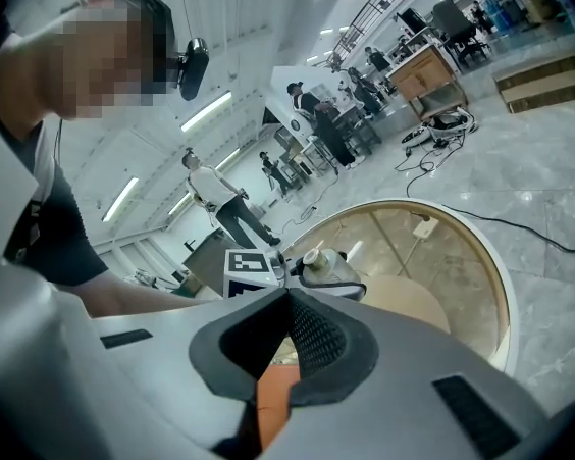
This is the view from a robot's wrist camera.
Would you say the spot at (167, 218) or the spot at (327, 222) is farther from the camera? the spot at (167, 218)
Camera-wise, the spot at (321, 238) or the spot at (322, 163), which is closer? the spot at (321, 238)
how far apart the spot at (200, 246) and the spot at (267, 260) 171 cm
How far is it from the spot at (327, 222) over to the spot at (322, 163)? 366 cm
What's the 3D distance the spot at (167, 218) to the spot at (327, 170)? 501 cm
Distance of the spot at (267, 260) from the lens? 22 cm
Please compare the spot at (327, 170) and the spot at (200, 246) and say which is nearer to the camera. the spot at (200, 246)
